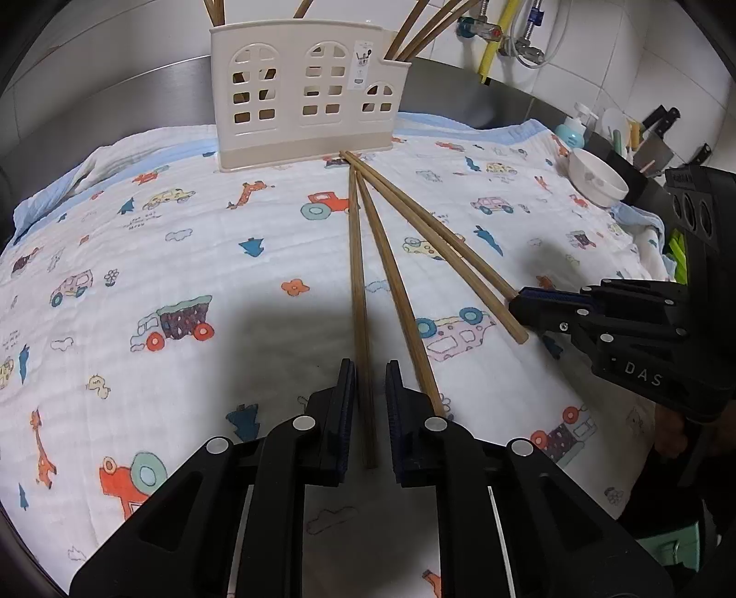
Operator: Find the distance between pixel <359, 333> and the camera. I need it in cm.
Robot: Somewhere near 14.1 centimeters.
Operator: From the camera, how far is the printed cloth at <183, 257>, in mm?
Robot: I'd say 152 millimeters.
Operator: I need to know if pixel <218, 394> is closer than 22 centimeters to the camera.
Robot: yep
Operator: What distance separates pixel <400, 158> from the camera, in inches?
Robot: I'd estimate 11.0 inches.
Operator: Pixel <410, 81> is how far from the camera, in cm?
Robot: About 34.4 centimeters from the camera.
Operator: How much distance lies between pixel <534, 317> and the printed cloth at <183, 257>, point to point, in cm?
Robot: 22.1 centimeters
